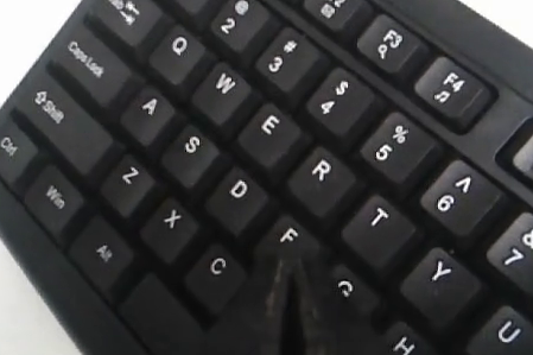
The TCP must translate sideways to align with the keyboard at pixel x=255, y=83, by 0.009 metres left.
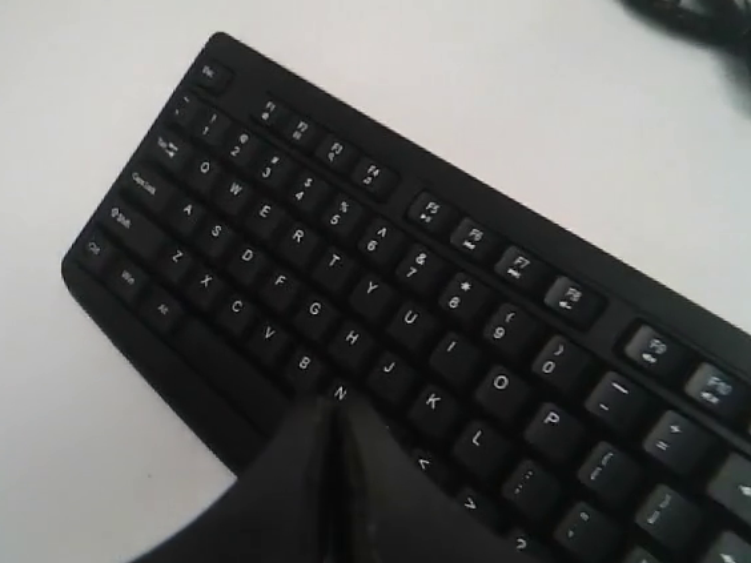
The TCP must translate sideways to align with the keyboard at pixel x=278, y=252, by 0.018 metres left.
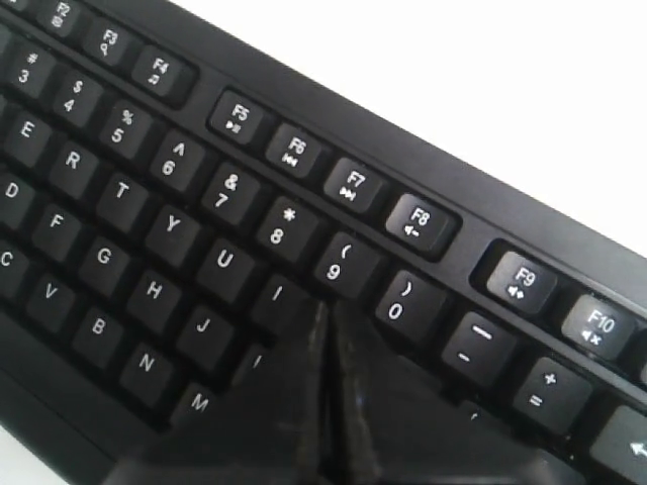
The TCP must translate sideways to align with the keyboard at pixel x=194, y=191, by 0.038 metres left.
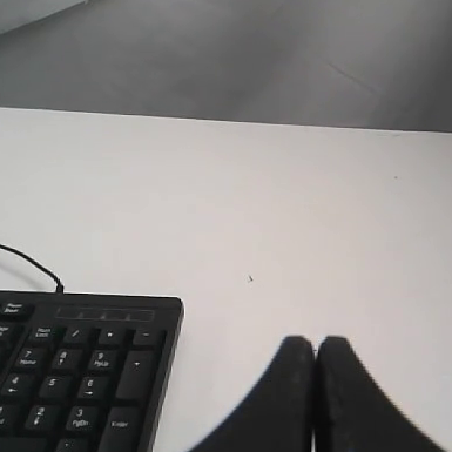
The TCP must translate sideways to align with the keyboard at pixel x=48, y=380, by 0.136 metres left.
